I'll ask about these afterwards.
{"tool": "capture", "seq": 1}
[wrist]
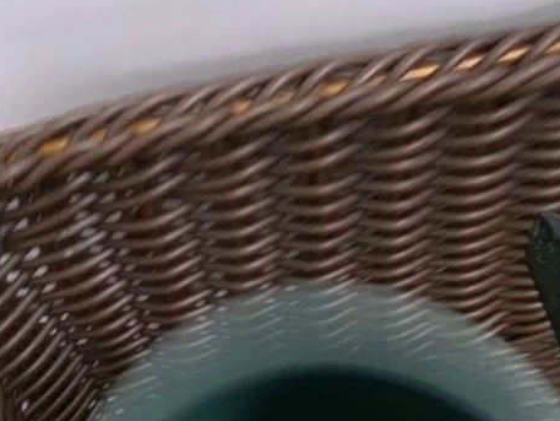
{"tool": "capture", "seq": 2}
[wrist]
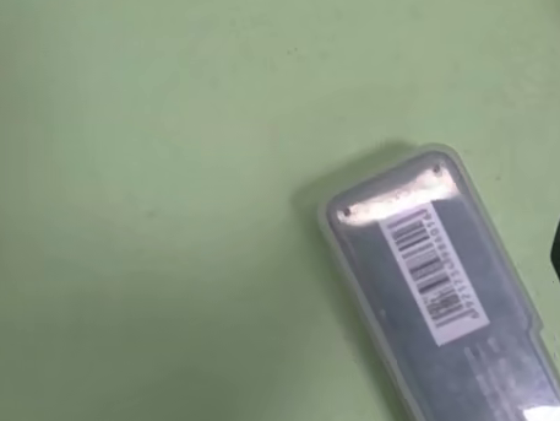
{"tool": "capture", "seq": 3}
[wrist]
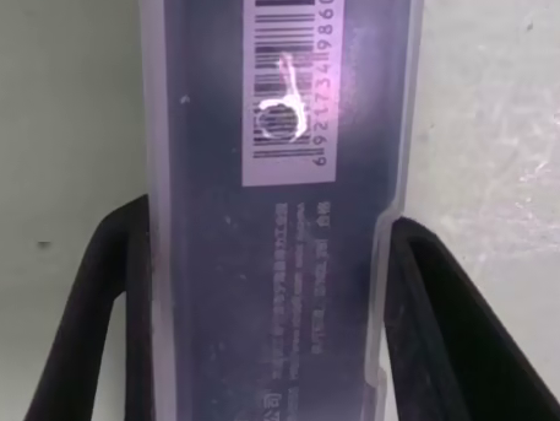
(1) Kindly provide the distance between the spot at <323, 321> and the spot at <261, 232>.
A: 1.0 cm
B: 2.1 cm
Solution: B
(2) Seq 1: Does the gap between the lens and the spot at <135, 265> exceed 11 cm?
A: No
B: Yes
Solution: B
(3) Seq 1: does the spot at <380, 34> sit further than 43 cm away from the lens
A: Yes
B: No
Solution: B
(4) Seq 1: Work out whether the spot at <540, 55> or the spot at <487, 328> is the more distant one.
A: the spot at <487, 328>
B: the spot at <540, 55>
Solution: A
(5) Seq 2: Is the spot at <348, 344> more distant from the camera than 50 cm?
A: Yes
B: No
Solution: B
